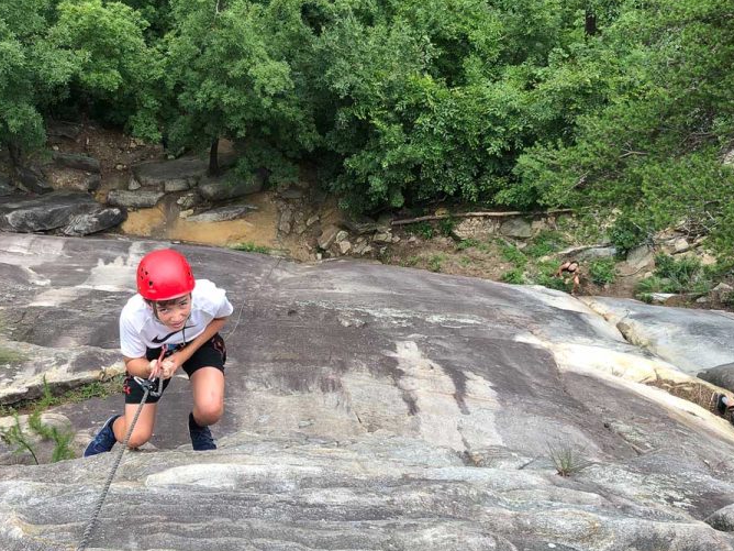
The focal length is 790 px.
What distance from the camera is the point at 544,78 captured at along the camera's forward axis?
18.6 meters

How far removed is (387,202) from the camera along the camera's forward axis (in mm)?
19351

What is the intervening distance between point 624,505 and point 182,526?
2443mm

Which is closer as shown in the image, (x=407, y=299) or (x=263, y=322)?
(x=263, y=322)

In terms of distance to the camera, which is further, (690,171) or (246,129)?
(246,129)

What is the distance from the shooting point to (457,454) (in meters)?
5.68

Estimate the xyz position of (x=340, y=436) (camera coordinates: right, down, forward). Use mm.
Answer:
(-224, 1332, 6498)

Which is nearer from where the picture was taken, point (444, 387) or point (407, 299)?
point (444, 387)

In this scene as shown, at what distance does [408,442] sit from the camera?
5.66m

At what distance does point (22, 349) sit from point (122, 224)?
11.0m

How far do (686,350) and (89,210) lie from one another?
41.4ft

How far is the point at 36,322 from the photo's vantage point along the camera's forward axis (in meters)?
8.38

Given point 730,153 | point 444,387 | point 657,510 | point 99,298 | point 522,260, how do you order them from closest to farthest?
1. point 657,510
2. point 444,387
3. point 99,298
4. point 730,153
5. point 522,260

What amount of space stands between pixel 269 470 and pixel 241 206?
15.1 m

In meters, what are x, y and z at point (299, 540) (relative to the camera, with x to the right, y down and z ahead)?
(-0.28, 1.11, 3.27)

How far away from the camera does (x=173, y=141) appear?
1747cm

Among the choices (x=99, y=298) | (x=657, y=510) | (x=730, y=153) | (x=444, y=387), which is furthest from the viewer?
(x=730, y=153)

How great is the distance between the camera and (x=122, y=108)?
19160 mm

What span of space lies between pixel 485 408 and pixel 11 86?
40.0ft

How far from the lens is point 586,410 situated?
25.7ft

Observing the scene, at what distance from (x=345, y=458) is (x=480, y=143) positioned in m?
14.3

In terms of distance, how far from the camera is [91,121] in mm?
20526

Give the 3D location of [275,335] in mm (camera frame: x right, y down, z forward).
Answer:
(-1010, 665, 8618)
